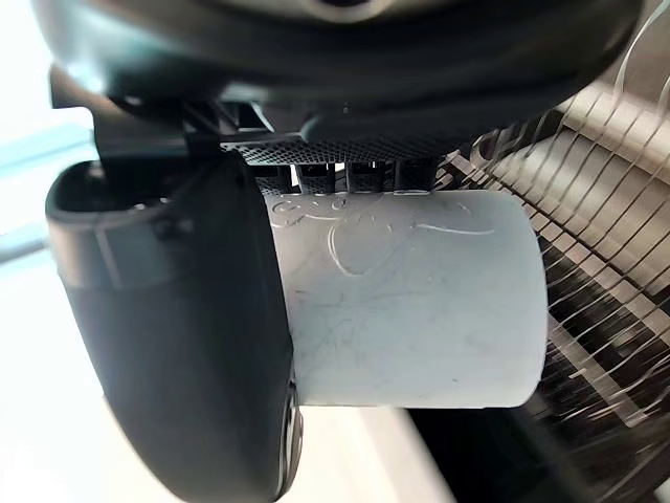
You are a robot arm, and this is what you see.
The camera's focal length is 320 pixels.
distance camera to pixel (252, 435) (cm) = 6.0
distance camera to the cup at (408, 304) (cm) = 7.6
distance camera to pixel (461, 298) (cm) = 7.7
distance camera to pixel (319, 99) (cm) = 4.7
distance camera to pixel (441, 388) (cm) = 7.8
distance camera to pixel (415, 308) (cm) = 7.6
